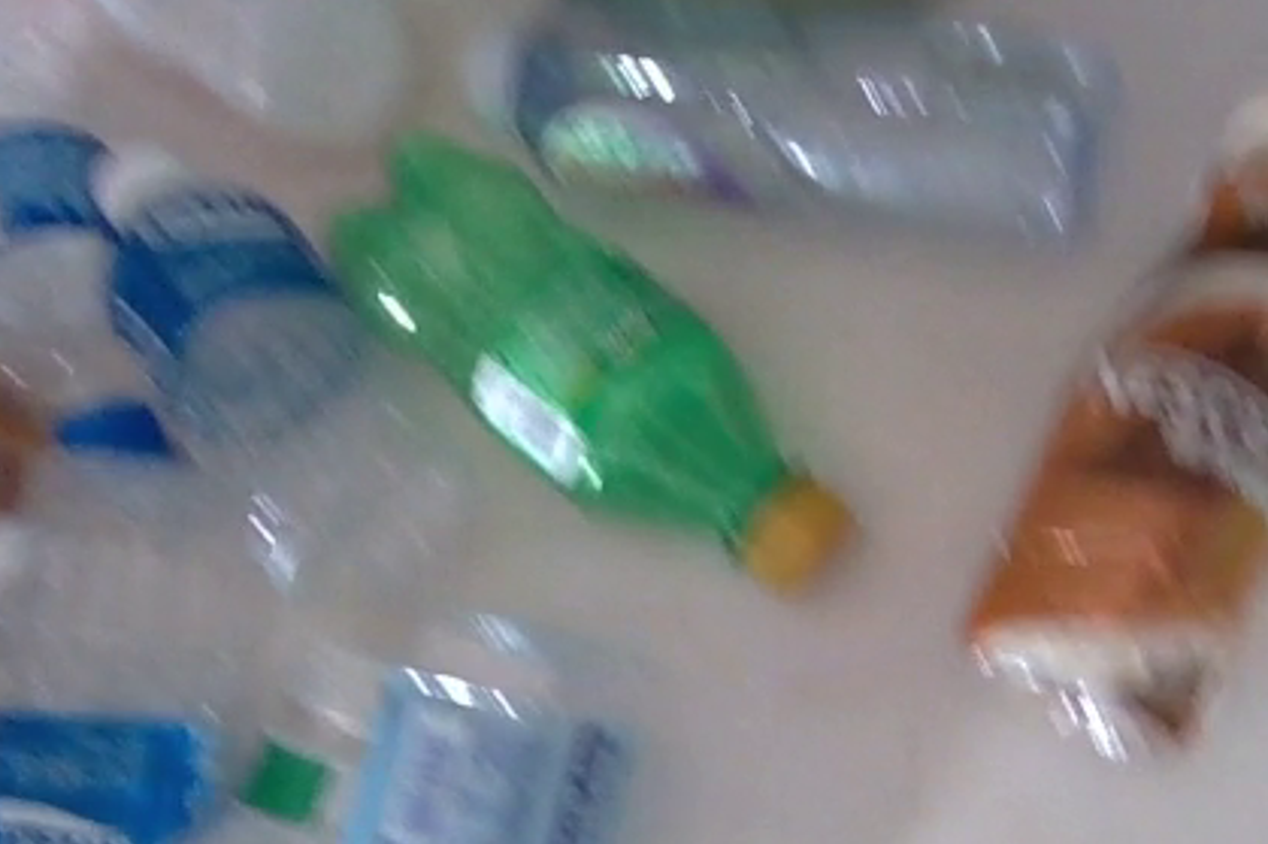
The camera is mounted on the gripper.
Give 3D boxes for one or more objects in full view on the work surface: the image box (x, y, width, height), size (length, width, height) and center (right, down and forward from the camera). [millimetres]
1. green plastic bottle: [333, 133, 520, 460], [160, 54, 58], [-7, -11, 329] mm
2. white plastic bottle: [97, 148, 369, 466], [157, 63, 63], [-105, -22, 373] mm

